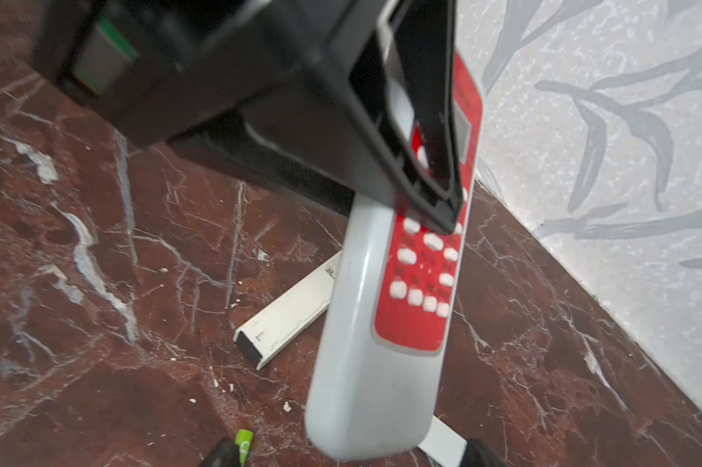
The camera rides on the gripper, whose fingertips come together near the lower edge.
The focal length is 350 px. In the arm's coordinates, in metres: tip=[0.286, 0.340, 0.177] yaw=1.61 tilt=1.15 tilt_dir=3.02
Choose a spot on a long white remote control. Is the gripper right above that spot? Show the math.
Long white remote control: at (385, 332)
Where the gripper would land: (343, 454)
Gap right in the picture: about 0.005 m
Gap up in the picture: about 0.026 m
Picture right, in the arm's axes = (cos(yaw), sin(yaw)) = (cos(1.61), sin(1.61)) = (-0.039, 0.999)
Picture up, in the arm's axes = (-sin(yaw), cos(yaw)) = (-0.999, -0.039)
Move = gap right * picture right + gap up * picture up = 0.005 * (-0.039, 0.999) + 0.026 * (-0.999, -0.039) = (-0.026, 0.004) m
Goal = tip + move = (0.286, 0.340) + (-0.026, 0.004) = (0.260, 0.344) m
Distance to move = sqrt((-0.026)^2 + 0.004^2) = 0.026 m
Lined up (within 0.02 m)? 0.026 >= 0.02, so no
